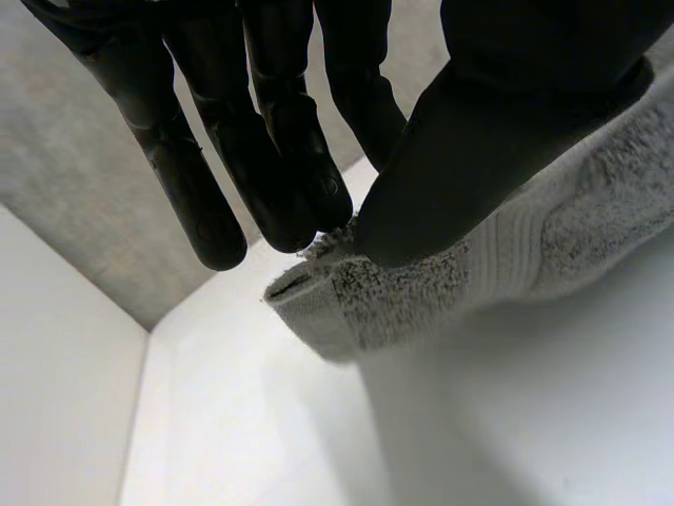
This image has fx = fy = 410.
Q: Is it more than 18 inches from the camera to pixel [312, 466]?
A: Nope
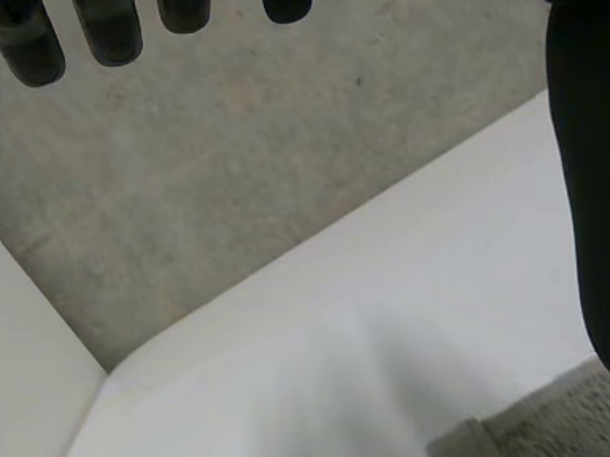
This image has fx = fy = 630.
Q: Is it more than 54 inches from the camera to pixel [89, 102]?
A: Nope
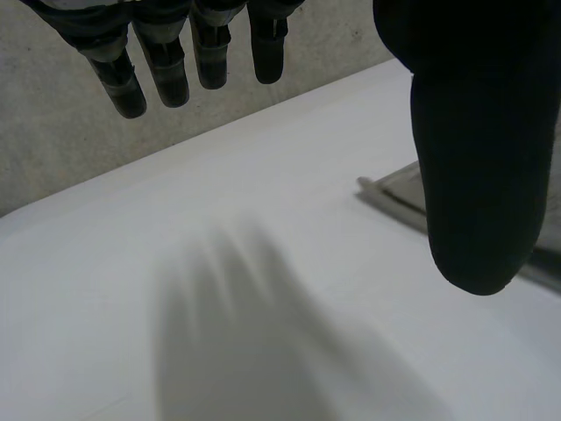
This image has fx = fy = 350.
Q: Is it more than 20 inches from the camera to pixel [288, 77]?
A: Yep
